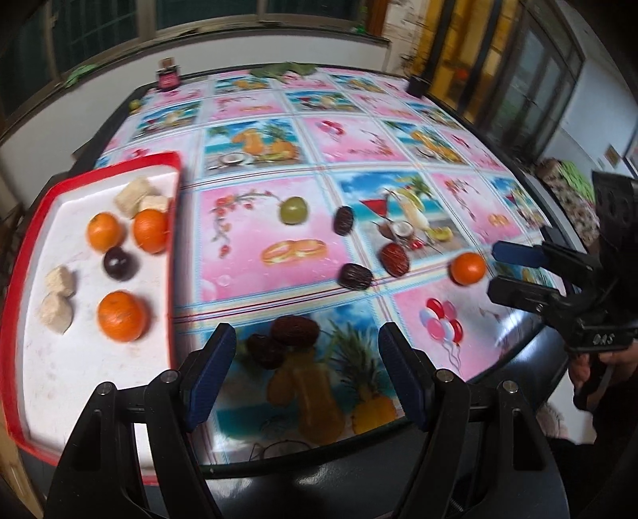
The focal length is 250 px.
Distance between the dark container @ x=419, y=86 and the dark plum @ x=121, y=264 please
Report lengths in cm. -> 75.0 cm
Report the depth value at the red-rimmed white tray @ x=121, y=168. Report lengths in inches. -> 8.3 in
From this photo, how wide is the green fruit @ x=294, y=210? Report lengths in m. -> 0.026 m
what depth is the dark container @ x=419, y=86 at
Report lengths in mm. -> 498 mm
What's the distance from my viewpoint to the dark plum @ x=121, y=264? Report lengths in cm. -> 15.3 cm
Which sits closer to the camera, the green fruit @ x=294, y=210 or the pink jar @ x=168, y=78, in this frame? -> the green fruit
